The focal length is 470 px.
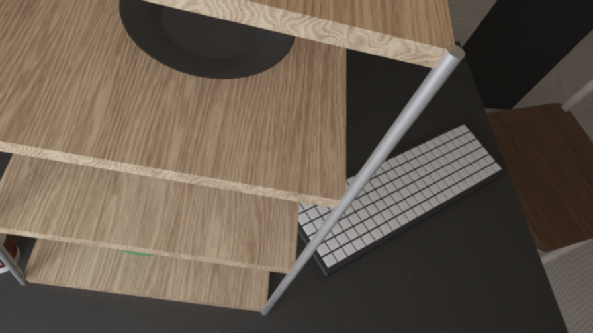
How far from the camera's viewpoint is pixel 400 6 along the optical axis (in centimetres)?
24.1

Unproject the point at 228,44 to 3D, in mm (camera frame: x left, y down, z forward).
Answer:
(61, -110, 421)

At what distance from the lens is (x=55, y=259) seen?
2.007 ft

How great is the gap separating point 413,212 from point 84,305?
513mm

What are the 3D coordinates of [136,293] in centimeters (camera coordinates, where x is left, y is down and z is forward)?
(21.2, 16.8, 61.8)

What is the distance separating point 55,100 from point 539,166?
1340 mm

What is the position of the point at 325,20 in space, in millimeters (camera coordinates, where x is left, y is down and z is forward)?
(-14, -69, 221)

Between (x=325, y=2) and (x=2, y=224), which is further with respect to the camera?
(x=2, y=224)

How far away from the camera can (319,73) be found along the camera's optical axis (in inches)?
17.13

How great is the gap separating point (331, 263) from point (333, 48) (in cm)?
35.7

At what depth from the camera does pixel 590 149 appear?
1.45m

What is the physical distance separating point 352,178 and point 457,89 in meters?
0.37

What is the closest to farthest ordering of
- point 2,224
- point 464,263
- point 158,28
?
point 158,28
point 2,224
point 464,263

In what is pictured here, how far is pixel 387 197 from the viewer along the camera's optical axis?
0.79 m

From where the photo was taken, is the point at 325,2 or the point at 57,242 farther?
the point at 57,242

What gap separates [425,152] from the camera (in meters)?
0.86

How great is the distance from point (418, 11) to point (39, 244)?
578mm

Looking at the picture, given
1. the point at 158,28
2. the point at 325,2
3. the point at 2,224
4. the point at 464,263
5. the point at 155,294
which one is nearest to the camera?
the point at 325,2

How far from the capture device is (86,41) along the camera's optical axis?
389 millimetres

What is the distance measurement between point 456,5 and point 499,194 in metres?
1.91

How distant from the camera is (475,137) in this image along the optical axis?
0.92m

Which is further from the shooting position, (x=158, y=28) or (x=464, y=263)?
(x=464, y=263)

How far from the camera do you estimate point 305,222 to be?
0.73m
